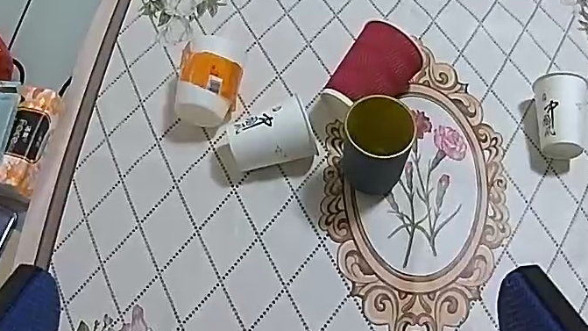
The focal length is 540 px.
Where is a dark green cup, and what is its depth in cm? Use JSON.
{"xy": [381, 130], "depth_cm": 54.6}
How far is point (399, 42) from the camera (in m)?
0.606
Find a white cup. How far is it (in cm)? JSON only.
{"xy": [561, 95], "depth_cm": 57.5}
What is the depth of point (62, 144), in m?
0.648
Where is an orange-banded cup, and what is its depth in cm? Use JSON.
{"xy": [210, 67], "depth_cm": 61.3}
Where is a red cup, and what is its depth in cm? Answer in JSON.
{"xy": [381, 63], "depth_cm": 60.3}
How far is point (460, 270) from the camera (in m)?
0.536
